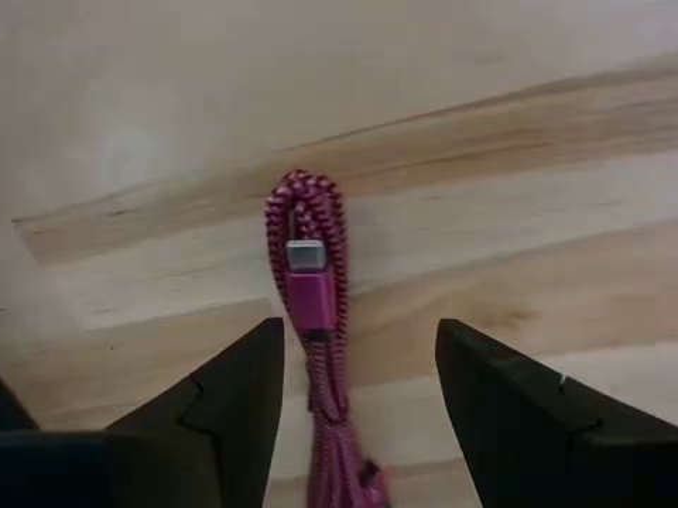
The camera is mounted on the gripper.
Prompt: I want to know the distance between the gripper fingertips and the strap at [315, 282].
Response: 0.037 m, roughly.

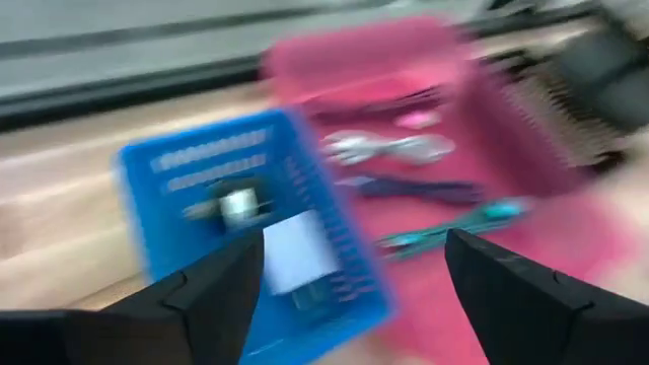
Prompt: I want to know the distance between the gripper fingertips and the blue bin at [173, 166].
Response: 0.182 m, roughly.

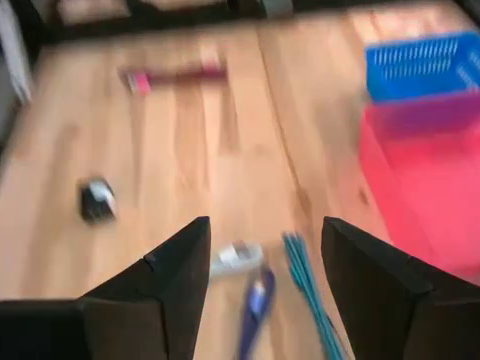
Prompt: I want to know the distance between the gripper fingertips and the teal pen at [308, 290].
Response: 0.224 m, roughly.

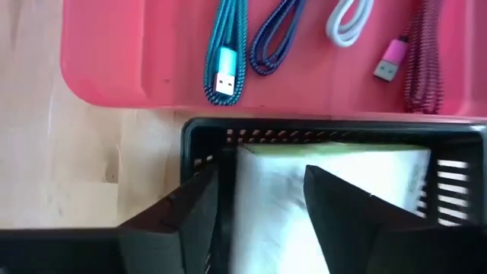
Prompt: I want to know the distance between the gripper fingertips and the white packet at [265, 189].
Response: 0.005 m, roughly.

